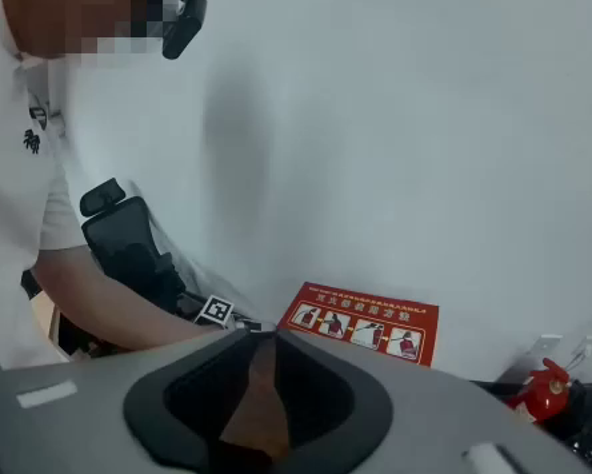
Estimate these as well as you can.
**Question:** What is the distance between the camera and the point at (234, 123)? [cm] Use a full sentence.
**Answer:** The distance between the lens and the point at (234, 123) is 46.8 cm.

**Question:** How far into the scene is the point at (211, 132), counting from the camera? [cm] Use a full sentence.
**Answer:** The range from the camera to the point at (211, 132) is 50.0 cm.

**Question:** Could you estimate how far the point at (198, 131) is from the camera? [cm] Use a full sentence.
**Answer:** The point at (198, 131) has a depth from the camera of 50.9 cm.

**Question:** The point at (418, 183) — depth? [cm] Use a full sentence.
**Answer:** The depth of the point at (418, 183) is 38.8 cm.

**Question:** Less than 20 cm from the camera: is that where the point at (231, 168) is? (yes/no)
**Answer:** no

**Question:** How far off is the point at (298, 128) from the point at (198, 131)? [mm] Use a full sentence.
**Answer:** The actual distance between the point at (198, 131) and the point at (298, 128) is close to 308 mm.

